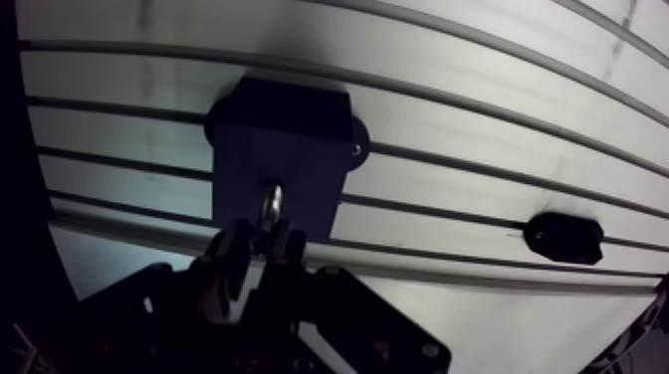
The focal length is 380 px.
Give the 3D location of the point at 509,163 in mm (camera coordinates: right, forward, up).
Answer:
(145, 286, 27)

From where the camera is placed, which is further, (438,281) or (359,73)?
(438,281)

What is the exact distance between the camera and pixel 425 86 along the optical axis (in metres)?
0.25

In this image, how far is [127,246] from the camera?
12.74 inches

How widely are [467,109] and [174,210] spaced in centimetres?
25.3

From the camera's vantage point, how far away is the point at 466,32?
0.23 meters

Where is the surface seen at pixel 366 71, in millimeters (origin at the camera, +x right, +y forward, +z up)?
(24, 242, 83)

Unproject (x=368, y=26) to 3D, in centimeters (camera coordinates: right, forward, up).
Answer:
(2.4, 22.4, 10.9)

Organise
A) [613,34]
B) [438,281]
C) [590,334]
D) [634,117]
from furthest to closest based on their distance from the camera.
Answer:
1. [590,334]
2. [438,281]
3. [634,117]
4. [613,34]

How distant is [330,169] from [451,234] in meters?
0.17

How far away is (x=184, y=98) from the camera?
0.827 ft

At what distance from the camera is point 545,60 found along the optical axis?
238 mm

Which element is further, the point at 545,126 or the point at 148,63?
the point at 545,126

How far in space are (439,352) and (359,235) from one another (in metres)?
0.24

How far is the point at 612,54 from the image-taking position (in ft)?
0.73

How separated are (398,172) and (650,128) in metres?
0.25

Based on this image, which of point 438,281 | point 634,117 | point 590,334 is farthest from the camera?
point 590,334

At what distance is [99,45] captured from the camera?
228mm

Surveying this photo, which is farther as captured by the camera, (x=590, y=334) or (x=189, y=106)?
(x=590, y=334)

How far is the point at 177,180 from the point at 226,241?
16.9cm

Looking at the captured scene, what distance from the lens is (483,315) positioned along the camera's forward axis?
1.308ft

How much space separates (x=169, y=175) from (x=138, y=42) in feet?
0.37

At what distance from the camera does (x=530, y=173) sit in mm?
291
